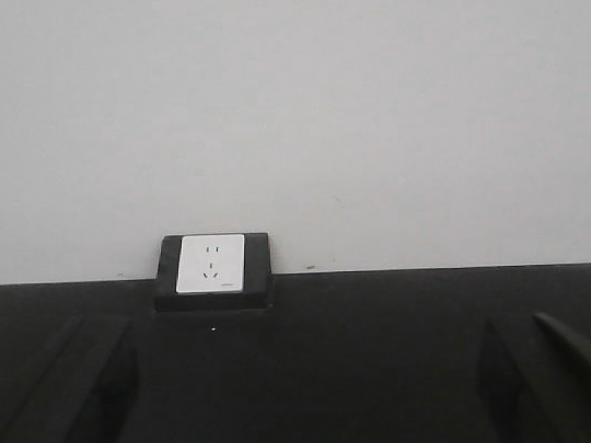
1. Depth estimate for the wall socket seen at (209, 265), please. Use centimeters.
72.2
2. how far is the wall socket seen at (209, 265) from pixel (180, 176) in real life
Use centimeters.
12.6
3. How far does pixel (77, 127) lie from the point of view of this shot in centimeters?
70.9
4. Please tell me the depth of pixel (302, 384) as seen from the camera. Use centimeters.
56.9
